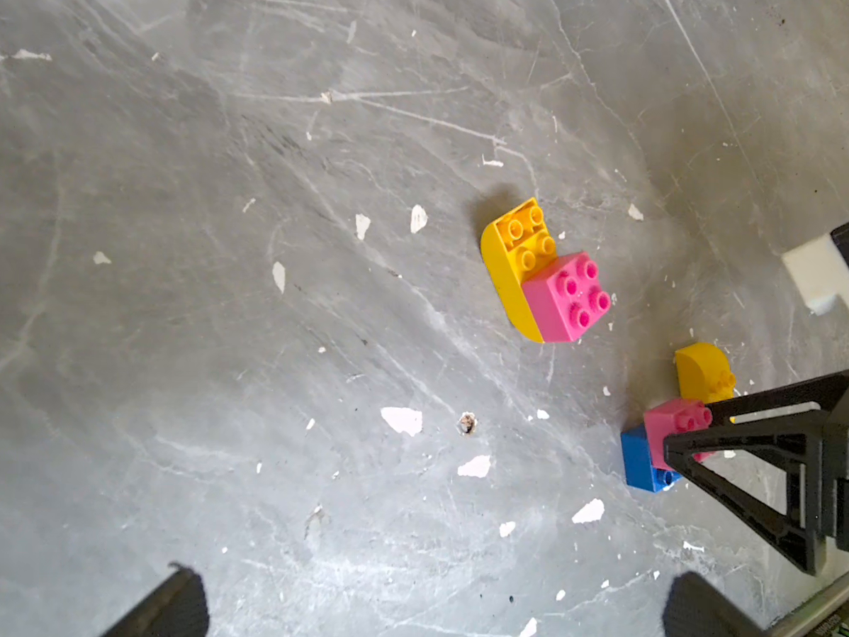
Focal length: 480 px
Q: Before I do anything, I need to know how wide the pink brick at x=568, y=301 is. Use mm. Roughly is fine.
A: I'd put it at 36 mm.
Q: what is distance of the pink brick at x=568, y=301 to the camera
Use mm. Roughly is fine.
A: It's 226 mm away.
